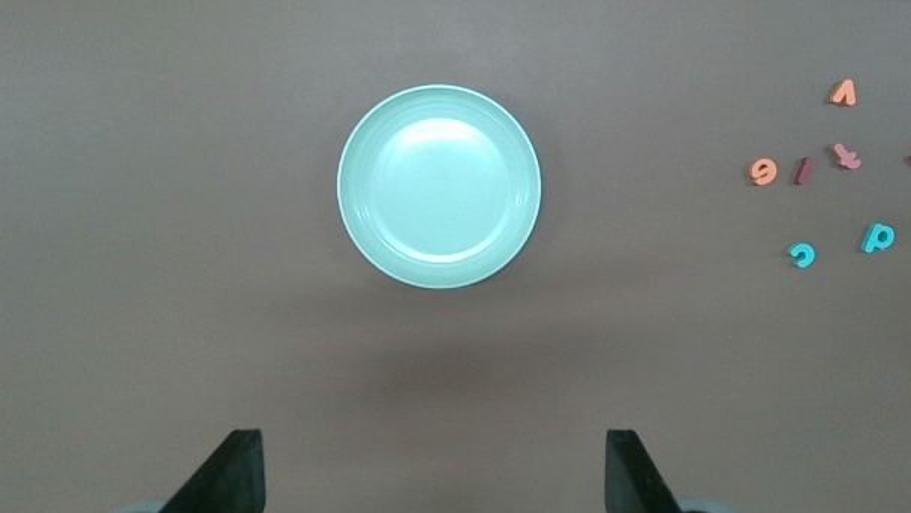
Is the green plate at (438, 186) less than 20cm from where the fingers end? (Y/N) N
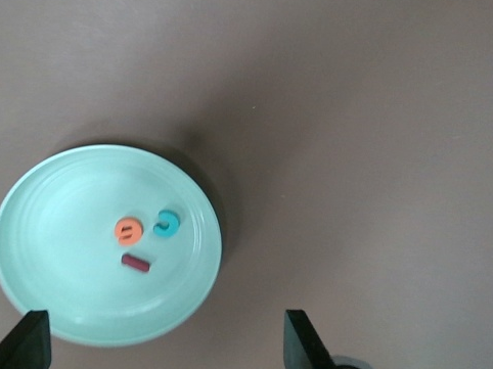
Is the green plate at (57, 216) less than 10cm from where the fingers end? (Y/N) N
